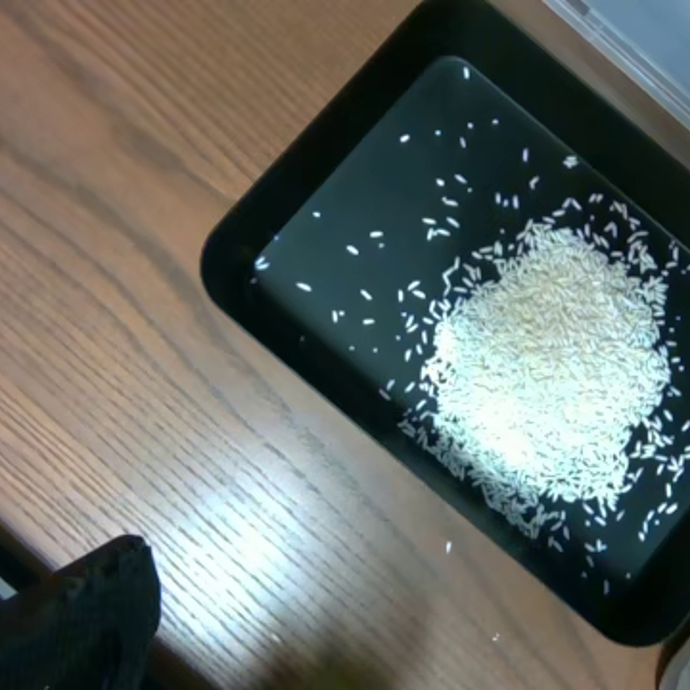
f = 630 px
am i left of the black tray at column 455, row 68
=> yes
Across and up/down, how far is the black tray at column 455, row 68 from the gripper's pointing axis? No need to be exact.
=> right by 0.01 m, then up by 0.06 m
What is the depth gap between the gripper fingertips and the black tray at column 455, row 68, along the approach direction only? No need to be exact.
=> about 0.28 m
